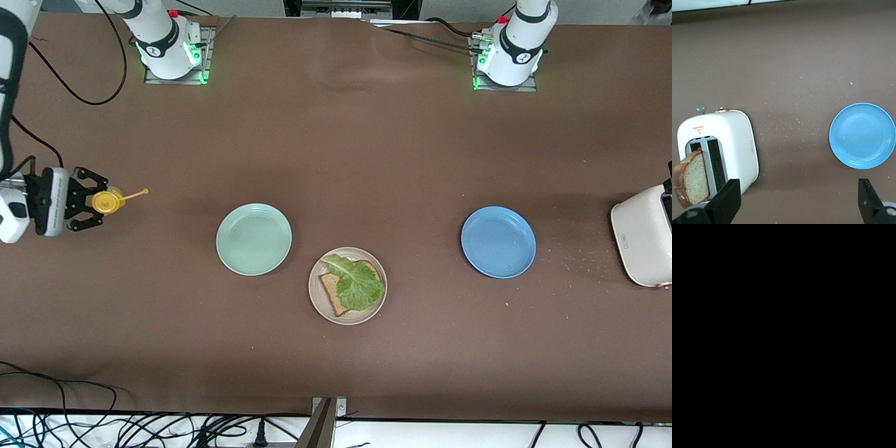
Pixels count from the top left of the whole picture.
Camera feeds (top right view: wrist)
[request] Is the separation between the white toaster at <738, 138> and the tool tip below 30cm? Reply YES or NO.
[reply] NO
